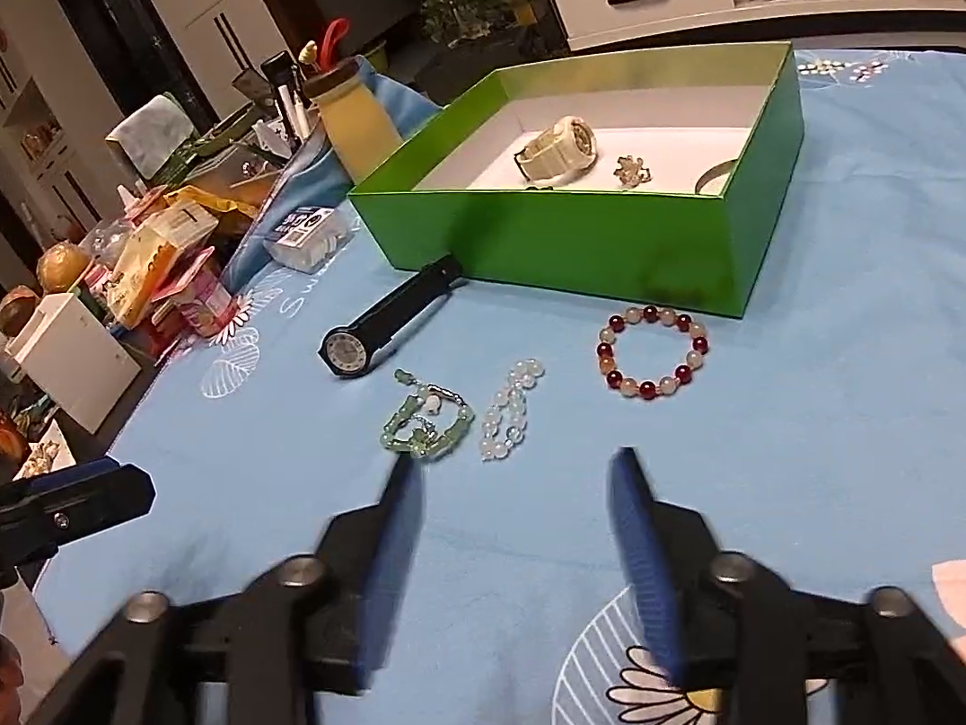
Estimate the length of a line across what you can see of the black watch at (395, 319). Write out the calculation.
Real size ≈ 10.8 cm
Edge pixels: (327, 366), (462, 274)
Size in pixels = √((462 − 327)² + (366 − 274)²) = 163 px
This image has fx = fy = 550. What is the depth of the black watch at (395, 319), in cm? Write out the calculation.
Distance from the camera = focal length × real size ÷ size in pixels = 550 × 10.8 ÷ 163 = 36.4 cm
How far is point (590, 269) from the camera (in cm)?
30.1
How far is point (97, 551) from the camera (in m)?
0.31
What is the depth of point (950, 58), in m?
0.37
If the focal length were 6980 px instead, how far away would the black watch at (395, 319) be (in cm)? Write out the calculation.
Distance from the camera = focal length × real size ÷ size in pixels = 6980 × 10.8 ÷ 163 = 462.5 cm
